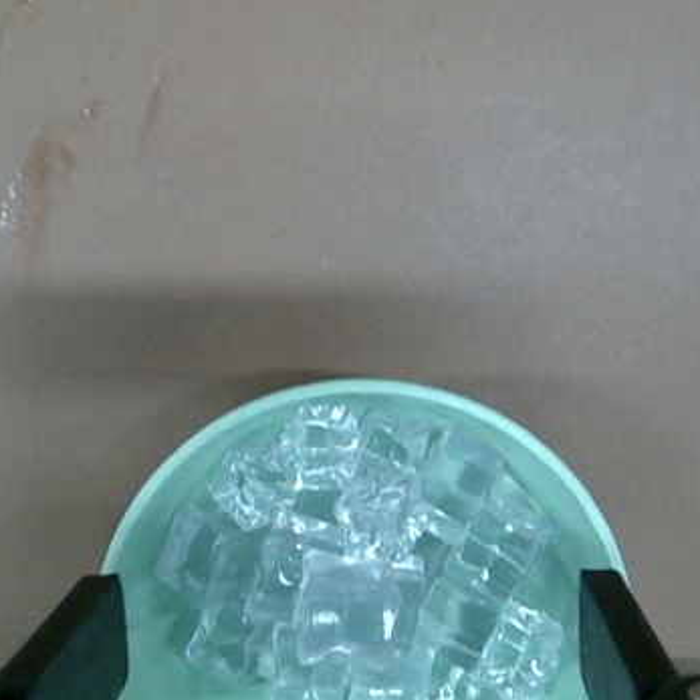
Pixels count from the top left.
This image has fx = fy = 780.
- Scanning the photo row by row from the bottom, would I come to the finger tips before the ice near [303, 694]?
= no
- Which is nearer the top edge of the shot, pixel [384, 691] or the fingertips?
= the fingertips
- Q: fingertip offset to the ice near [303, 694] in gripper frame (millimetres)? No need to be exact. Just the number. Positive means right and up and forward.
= (-18, -60, 56)
